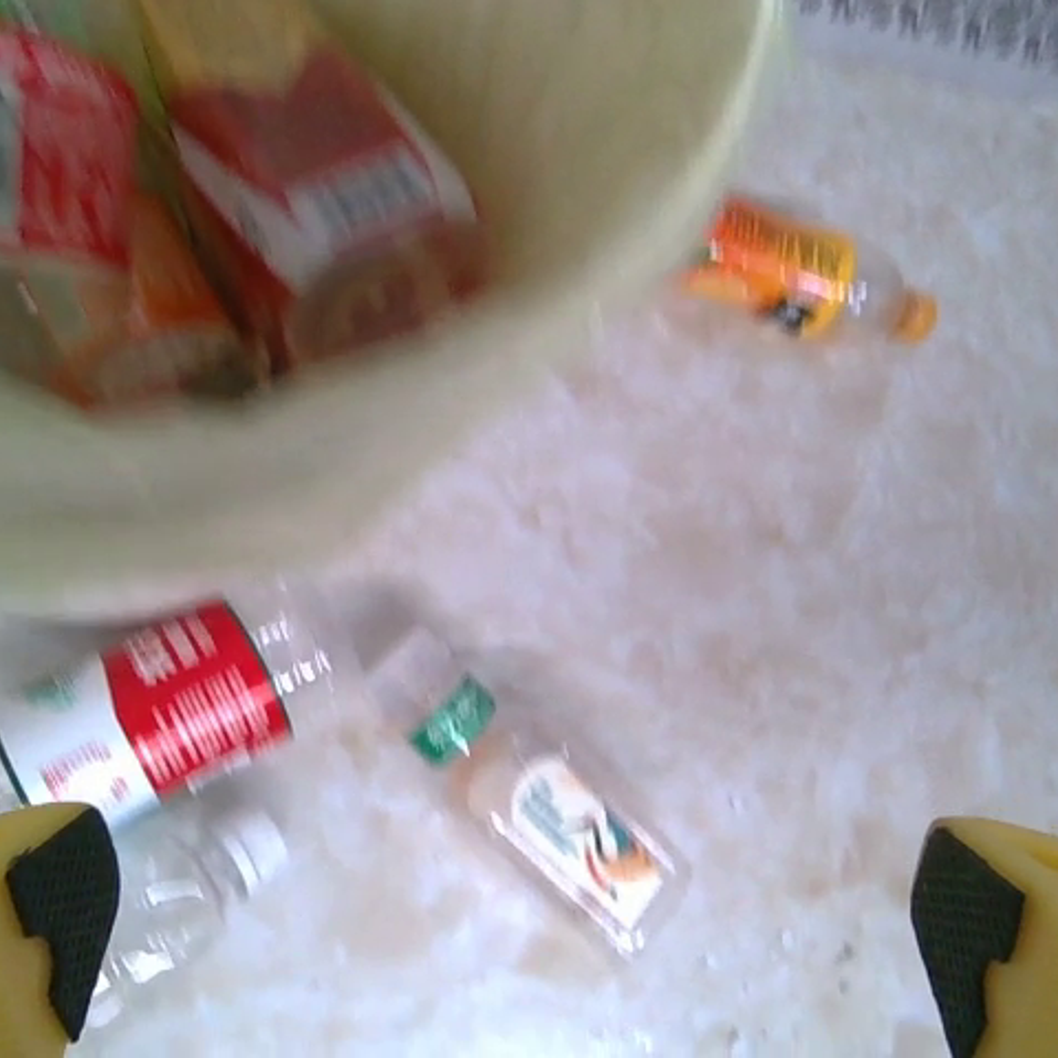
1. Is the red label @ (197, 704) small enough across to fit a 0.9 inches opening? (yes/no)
No.
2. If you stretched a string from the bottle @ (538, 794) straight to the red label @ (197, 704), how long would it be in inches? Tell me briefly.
5.5 inches or so.
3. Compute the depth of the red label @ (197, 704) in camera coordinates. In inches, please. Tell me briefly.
It's roughly 12.3 inches from the lens.
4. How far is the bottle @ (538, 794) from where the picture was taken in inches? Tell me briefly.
About 14.1 inches.
